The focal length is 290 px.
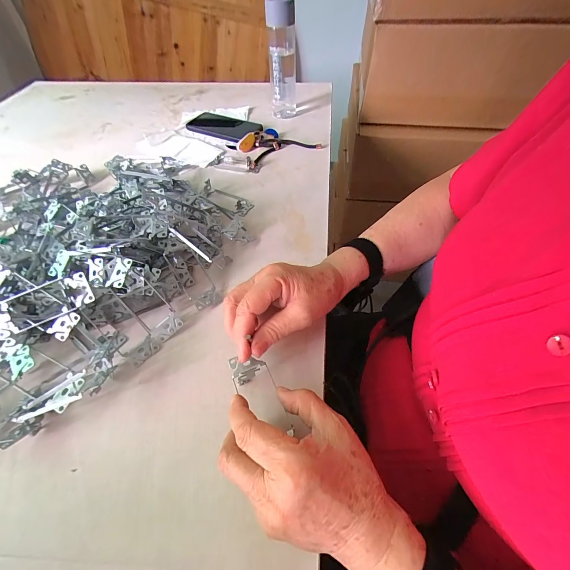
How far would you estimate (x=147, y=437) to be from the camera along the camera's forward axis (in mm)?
271

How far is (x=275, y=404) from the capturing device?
0.932 ft

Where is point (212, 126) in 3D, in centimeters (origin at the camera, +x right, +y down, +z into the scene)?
(-15.2, -33.5, 60.2)

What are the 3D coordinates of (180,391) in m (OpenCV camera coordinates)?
(-0.108, 0.110, 0.295)

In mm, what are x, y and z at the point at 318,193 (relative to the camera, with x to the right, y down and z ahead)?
(56, -156, 487)

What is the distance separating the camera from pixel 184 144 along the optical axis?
59.0cm

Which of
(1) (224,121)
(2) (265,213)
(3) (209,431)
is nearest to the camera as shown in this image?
(3) (209,431)

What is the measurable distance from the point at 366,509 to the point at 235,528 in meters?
0.108

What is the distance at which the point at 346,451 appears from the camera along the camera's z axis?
0.216 m

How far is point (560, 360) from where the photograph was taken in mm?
163

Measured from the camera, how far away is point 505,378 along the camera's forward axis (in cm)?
17.8

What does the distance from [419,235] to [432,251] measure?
0.112 ft

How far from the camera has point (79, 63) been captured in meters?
1.205

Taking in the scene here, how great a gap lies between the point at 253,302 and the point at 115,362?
0.177 meters

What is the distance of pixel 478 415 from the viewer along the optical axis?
18.2 cm

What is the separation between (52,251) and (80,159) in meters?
0.315

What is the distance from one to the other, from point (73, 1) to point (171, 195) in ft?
4.158

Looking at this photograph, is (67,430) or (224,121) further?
(224,121)

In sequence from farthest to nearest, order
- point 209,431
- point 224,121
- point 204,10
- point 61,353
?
point 204,10 → point 224,121 → point 61,353 → point 209,431

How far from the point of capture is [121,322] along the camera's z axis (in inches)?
13.66

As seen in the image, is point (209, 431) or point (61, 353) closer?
point (209, 431)

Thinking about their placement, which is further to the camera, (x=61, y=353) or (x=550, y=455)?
(x=61, y=353)

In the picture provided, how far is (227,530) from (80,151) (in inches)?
26.92
